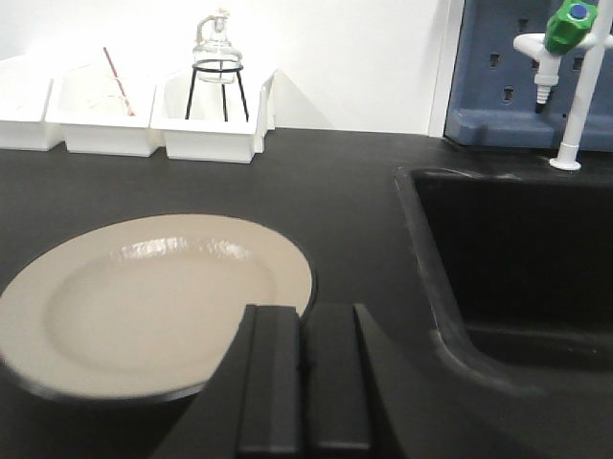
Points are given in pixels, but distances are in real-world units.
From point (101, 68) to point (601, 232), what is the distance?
849 millimetres

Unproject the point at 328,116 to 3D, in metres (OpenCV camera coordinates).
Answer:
(0.044, -0.188, 0.899)

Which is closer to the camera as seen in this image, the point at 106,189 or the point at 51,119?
the point at 106,189

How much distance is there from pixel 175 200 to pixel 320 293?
261mm

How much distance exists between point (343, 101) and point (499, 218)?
35.1cm

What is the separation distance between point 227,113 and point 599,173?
61.1 centimetres

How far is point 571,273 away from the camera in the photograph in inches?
29.53

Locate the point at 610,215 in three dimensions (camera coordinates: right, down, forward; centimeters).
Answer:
(45.2, 0.1, 70.6)

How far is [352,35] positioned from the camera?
2.743 feet

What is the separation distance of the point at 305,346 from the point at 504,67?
833mm

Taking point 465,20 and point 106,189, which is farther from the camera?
point 465,20

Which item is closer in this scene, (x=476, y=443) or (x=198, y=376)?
(x=476, y=443)

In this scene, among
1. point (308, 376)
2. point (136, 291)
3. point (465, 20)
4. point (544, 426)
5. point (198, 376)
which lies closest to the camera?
point (308, 376)

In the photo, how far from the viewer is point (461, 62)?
813 mm

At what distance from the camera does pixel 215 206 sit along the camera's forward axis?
1.929 feet

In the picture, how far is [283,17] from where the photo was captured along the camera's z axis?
32.77 inches

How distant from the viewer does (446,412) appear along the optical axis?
0.076 m

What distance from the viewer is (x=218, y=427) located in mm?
75

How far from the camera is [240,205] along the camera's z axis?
23.35 inches

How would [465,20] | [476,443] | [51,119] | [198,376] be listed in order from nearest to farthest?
[476,443], [198,376], [51,119], [465,20]

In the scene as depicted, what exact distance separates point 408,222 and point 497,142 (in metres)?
0.315

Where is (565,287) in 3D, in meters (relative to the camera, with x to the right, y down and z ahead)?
(0.415, 0.116, 0.760)

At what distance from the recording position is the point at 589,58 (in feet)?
2.210
